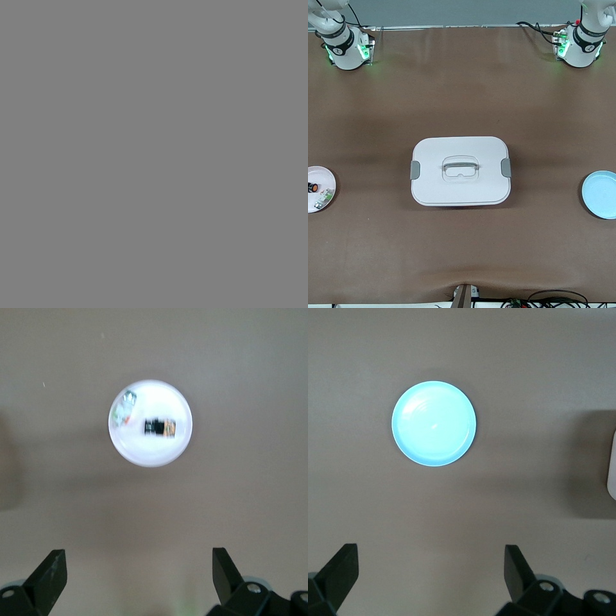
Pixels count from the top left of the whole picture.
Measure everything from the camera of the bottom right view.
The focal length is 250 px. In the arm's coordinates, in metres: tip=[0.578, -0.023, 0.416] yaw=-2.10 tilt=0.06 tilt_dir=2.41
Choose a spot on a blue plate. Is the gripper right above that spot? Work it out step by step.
Blue plate: pixel (434, 423)
Going straight down, the gripper lands at: (444, 466)
Gap right in the picture ≈ -0.021 m
Gap up in the picture ≈ 0.094 m
Picture right, in the arm's axes = (cos(yaw), sin(yaw)) = (cos(-2.10), sin(-2.10)) = (-0.505, -0.863)
Picture up, in the arm's axes = (-sin(yaw), cos(yaw)) = (0.863, -0.505)
Move = gap right × picture right + gap up × picture up = -0.021 × (-0.505, -0.863) + 0.094 × (0.863, -0.505) = (0.092, -0.029) m
Target = tip + move = (0.578, -0.023) + (0.092, -0.029) = (0.670, -0.052) m
Length of the move = √(0.092² + (-0.029)²) = 0.096 m
Lined up (within 0.02 m)? 0.096 ≥ 0.02, so no
